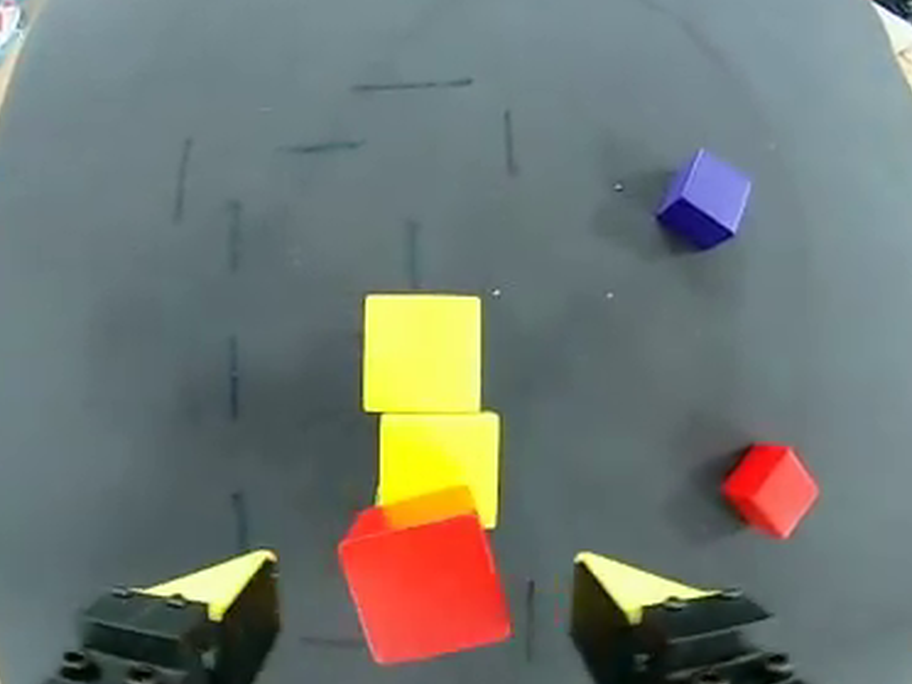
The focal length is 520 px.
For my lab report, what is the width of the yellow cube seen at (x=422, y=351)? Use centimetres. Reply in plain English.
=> My estimate is 2.9 cm.
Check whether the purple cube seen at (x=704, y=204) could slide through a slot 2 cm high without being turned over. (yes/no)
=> No.
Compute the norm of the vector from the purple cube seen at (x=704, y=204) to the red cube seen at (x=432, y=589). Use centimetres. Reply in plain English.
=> 18.5 cm
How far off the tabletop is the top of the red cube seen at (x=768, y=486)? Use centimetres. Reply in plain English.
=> Its top is 3.0 cm up.
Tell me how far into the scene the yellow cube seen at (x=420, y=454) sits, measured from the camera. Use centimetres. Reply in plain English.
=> I'd say 12.9 cm.
